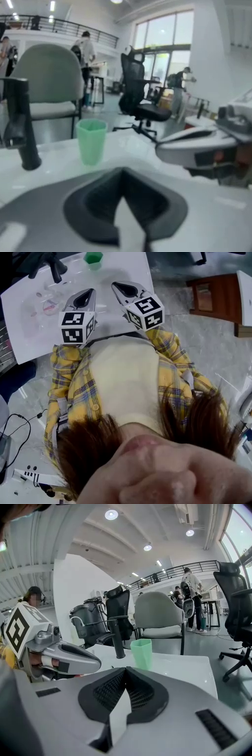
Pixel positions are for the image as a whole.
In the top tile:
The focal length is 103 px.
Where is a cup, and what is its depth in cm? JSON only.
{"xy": [92, 140], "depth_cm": 19.7}
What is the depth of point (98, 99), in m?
3.06
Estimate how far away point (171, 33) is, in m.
3.54
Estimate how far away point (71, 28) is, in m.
3.99
